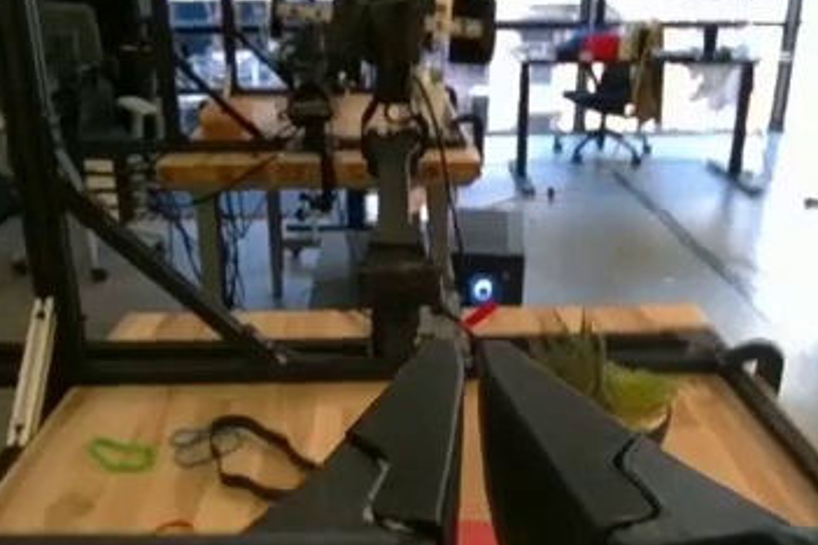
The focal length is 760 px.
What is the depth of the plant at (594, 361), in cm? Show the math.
Real size ≈ 12.7 cm
Edge pixels: (554, 331), (667, 417)
Size in the image = √((667 − 554)² + (417 − 331)²) = 142 px
Distance from the camera = focal length × real size ÷ size in the image = 760 × 12.7 ÷ 142 = 68.0 cm
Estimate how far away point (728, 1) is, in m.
4.565
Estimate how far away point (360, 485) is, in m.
0.065
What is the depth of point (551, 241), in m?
3.674
